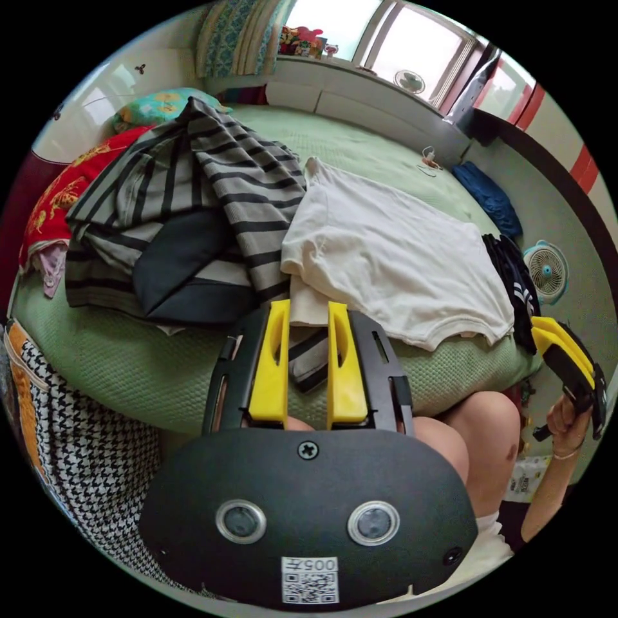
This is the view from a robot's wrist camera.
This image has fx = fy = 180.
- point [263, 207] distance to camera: 0.176 metres
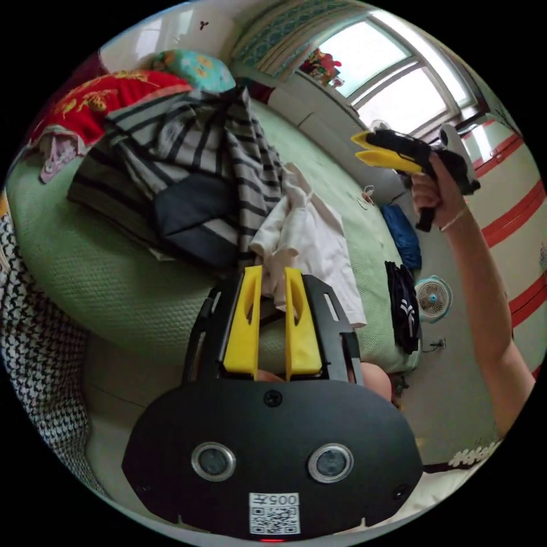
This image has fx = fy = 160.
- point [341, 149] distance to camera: 1.079 metres
